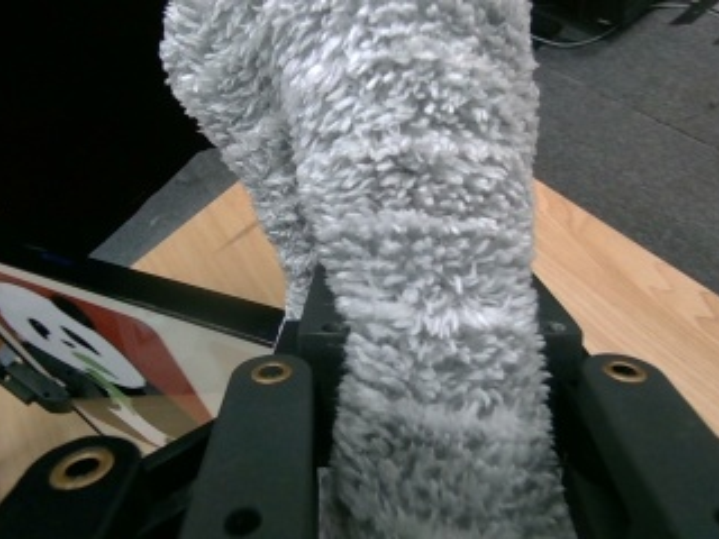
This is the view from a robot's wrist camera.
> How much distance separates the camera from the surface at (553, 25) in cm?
147.3 cm
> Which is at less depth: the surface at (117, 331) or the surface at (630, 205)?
The surface at (117, 331)
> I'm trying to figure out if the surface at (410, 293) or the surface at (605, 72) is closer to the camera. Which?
The surface at (410, 293)
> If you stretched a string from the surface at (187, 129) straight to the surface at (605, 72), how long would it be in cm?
117.8 cm
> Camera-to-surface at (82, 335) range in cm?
20.6 cm
